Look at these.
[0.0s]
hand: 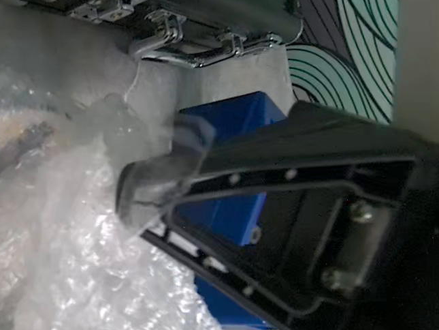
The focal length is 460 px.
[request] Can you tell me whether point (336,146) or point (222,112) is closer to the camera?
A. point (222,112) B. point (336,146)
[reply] B
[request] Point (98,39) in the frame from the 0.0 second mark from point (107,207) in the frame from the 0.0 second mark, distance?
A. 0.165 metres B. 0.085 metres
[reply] A
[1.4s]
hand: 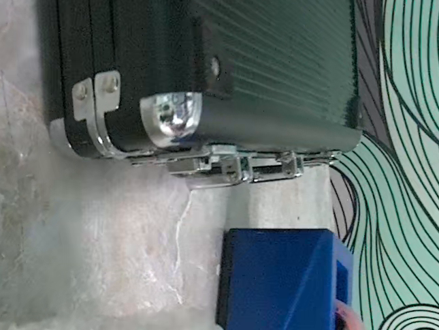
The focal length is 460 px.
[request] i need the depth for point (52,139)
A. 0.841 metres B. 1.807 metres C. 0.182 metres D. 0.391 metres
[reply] C
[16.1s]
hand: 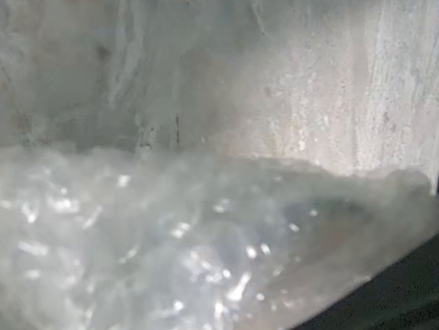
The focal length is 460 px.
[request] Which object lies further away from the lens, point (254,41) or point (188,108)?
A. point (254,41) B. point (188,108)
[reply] A
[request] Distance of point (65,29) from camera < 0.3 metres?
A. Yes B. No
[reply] A
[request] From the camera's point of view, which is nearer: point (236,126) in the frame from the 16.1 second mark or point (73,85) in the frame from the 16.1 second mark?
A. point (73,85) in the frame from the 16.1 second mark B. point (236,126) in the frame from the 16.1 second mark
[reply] A
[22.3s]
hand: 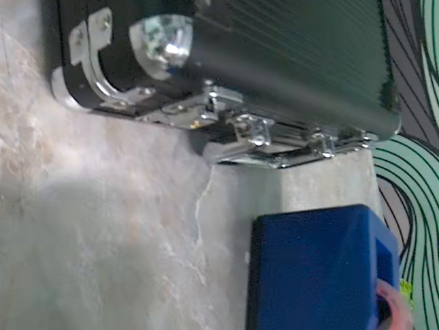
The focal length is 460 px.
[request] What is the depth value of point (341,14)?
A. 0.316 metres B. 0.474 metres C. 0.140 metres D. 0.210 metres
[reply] A
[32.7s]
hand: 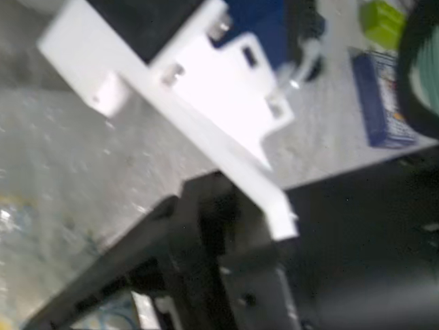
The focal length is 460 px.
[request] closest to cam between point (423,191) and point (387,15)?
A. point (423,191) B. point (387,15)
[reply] A
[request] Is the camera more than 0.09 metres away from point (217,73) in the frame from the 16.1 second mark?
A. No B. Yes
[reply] B
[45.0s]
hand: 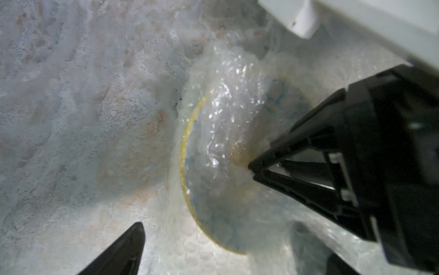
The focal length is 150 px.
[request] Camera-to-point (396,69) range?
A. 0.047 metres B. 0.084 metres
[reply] B
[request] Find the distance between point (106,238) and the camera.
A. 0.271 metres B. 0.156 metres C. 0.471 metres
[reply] B
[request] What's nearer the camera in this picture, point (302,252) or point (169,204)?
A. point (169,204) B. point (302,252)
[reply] B
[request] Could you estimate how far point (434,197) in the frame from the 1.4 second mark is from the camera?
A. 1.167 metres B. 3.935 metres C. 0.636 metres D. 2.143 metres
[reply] C
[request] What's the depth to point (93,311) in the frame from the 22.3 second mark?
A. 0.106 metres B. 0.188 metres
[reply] B
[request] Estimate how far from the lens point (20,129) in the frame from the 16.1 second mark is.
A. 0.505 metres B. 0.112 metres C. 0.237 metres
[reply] B
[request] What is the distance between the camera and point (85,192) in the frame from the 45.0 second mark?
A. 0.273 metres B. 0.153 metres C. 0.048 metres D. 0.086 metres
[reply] B
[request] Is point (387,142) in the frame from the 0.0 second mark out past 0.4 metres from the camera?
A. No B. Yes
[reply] A
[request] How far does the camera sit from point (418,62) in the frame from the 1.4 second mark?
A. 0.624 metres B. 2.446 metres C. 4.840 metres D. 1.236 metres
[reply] A
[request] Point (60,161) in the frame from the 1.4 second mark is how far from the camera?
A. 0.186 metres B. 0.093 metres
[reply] A
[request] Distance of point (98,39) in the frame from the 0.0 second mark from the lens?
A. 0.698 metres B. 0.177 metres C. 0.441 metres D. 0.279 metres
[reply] D
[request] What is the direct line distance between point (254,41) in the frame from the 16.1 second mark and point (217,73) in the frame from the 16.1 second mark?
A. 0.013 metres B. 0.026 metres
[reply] B
